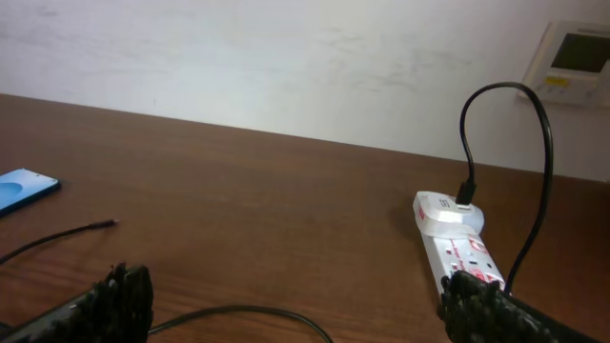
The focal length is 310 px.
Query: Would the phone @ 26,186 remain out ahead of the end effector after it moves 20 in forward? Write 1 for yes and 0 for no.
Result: 0
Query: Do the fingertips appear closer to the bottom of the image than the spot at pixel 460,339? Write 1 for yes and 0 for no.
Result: 0.
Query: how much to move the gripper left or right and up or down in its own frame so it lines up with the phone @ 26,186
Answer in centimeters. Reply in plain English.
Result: In the gripper frame, pointing the fingers straight at the phone @ 26,186 calls for a shift of 34.4 cm to the left and 10.4 cm down.
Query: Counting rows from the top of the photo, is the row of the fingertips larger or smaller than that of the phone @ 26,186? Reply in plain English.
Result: The row number is larger for the fingertips.
